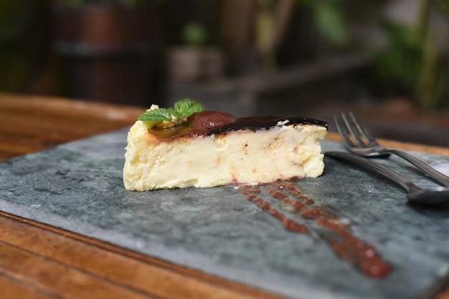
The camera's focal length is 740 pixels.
- longest extent of the mint sprig: 3.4 centimetres.
- length estimate for the slice of cheesecake: 10.0 centimetres.
- the slice of cheesecake observed depth: 38.2 centimetres.
